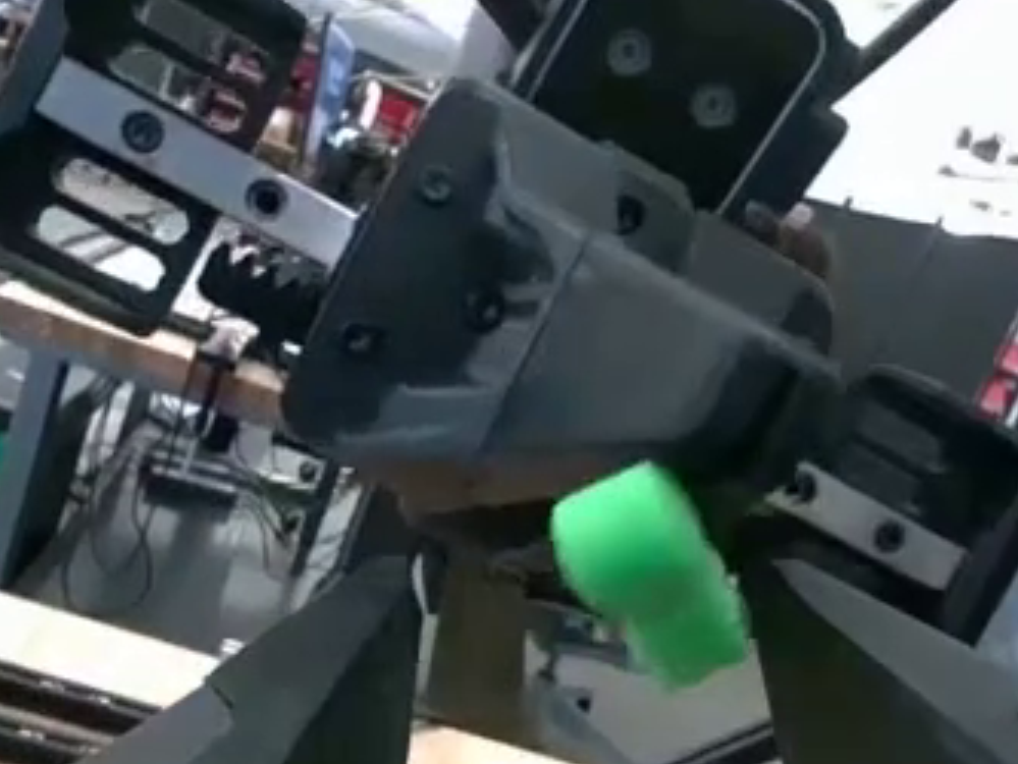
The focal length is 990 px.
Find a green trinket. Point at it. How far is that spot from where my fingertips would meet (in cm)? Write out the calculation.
Where the fingertips would meet: pixel (602, 612), depth ≈ 11.0 cm
Green trinket: pixel (649, 569), depth ≈ 9.5 cm
Ahead = object depth - fingertip depth = 9.5 - 11.0 = -1.5 cm
Right of the fingertips ≈ 0.3 cm
Down from the fingertips ≈ -0.7 cm
Total distance = √(ahead² + right² + down²) = √((-1.5)² + 0.3² + (-0.7)²) = 1.7 cm
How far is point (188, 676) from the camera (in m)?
0.752
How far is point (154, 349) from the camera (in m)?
1.566
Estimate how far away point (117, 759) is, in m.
0.063
